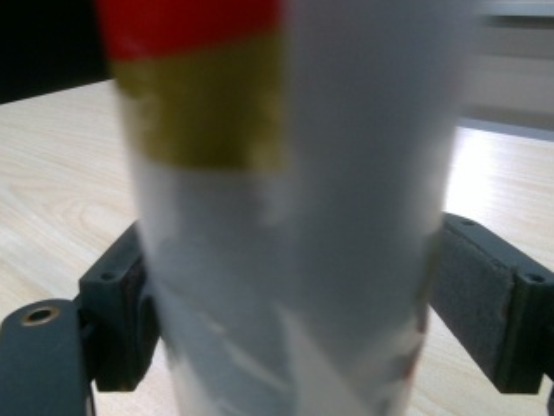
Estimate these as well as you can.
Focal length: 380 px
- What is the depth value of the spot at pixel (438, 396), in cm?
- 15.6 centimetres, roughly.
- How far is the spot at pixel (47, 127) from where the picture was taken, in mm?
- Depth: 446 millimetres.
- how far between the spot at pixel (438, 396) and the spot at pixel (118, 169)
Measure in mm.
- It comes to 306 millimetres.
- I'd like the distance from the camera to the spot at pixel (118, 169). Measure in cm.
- It's roughly 34.4 centimetres from the lens.
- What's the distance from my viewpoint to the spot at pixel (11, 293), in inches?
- 8.1 inches, roughly.
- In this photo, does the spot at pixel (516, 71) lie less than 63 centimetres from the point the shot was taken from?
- No
